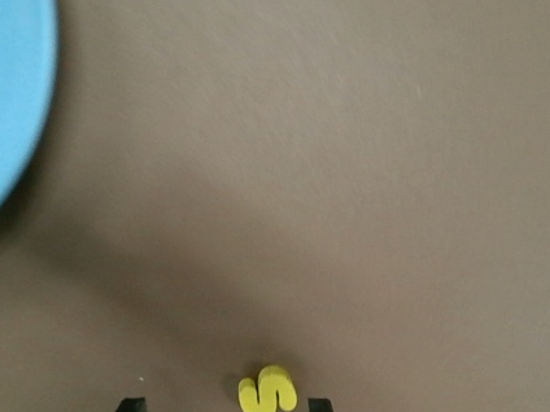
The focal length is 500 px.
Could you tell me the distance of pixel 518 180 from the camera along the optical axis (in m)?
0.22

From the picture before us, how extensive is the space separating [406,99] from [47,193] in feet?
0.50

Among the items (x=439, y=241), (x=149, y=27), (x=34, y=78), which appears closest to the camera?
(x=34, y=78)

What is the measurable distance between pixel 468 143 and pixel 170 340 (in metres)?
0.15

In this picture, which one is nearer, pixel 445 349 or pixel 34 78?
pixel 34 78

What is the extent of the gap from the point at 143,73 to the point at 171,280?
0.09 meters

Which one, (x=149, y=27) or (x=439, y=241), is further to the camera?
(x=439, y=241)

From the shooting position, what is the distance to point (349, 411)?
0.740ft

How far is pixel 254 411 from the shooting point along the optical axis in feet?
0.70

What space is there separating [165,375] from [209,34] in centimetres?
14.4

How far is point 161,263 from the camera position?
209 millimetres

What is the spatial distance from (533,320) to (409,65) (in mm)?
128

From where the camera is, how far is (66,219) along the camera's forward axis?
0.665 feet

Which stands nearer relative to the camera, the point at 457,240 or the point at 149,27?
the point at 149,27

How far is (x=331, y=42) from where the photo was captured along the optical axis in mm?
206

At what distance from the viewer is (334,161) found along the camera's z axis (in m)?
0.21

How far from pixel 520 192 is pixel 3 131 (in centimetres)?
21.2

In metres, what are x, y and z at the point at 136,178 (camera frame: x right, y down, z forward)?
(-0.056, -0.011, 0.204)

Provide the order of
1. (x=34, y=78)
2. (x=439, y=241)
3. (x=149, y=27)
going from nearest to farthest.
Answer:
(x=34, y=78) → (x=149, y=27) → (x=439, y=241)

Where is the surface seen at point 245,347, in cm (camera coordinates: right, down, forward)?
(-1.3, 6.2, 21.7)

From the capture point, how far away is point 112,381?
8.37 inches

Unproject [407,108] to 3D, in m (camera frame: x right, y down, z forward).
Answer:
(0.055, -0.040, 0.212)

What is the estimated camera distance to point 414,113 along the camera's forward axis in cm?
21.3
